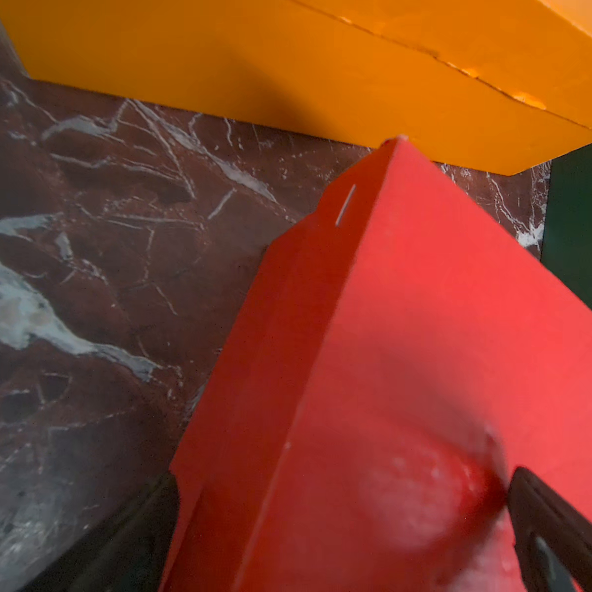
The gripper should point straight at the orange box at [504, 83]. How far must it move in each in-plane direction (mm)? No need to be exact.
Answer: 81 millimeters to the right; 101 millimeters up
After going 300 millimeters forward, am I still short of the orange box? (Y/N)
Answer: N
